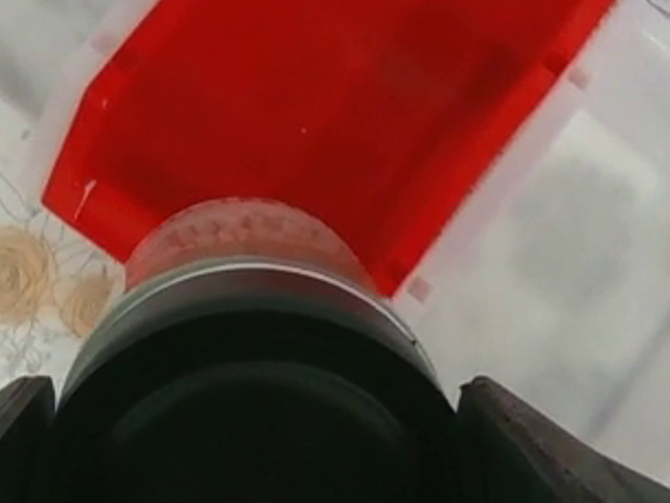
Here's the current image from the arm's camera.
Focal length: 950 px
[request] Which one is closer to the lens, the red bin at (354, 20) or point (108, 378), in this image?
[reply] Point (108, 378).
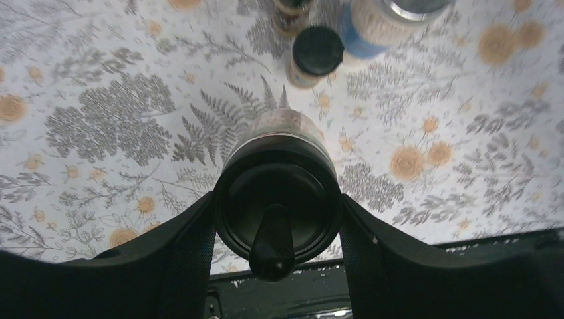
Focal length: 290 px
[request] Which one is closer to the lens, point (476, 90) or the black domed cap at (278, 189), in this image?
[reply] The black domed cap at (278, 189).
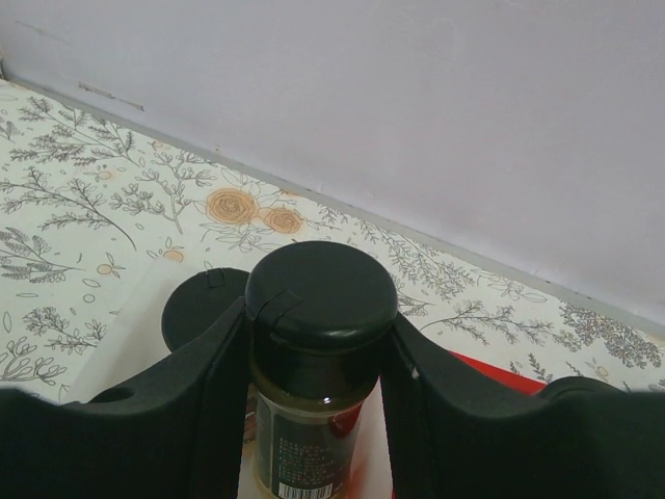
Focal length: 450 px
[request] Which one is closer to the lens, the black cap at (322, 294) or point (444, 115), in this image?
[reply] The black cap at (322, 294).
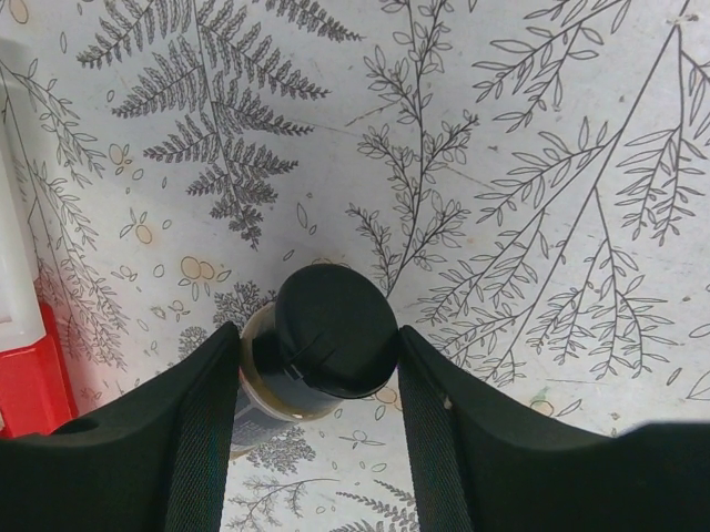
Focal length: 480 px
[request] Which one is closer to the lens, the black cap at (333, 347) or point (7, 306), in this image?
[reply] The black cap at (333, 347).
